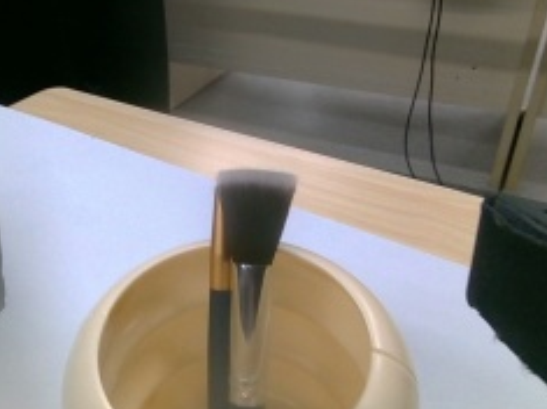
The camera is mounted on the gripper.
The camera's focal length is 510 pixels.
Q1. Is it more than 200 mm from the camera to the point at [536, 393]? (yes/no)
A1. Yes.

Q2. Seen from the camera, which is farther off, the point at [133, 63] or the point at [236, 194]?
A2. The point at [133, 63].

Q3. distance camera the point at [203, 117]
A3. 1906 mm.

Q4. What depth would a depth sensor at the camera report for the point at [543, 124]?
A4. 1476 mm.

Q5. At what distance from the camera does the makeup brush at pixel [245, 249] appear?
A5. 161 mm.

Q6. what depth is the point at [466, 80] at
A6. 1386 mm.

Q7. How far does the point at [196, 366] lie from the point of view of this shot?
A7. 196 mm.

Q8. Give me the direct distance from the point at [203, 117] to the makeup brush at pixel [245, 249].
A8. 1799 mm.

